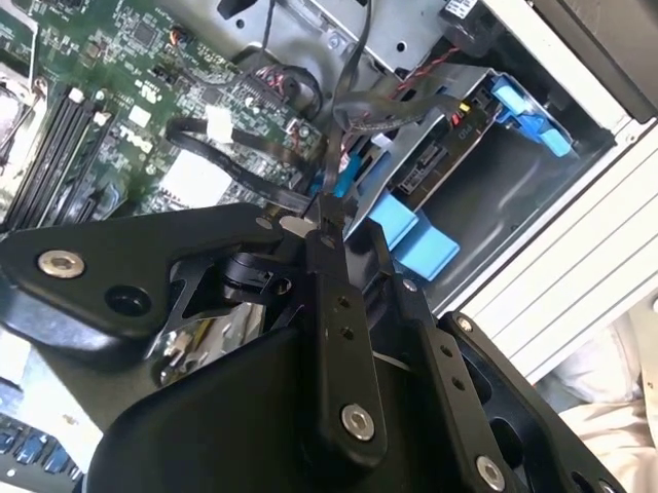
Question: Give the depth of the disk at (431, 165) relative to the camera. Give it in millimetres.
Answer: About 203 millimetres.

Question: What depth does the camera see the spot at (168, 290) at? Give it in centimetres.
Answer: 7.4 centimetres or so.

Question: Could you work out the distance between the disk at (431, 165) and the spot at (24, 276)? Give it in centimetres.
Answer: Approximately 17.8 centimetres.

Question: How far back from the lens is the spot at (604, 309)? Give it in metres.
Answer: 0.441 metres or so.

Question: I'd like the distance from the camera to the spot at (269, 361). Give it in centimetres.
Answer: Its depth is about 7.8 centimetres.

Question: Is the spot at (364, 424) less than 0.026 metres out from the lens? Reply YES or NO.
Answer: NO

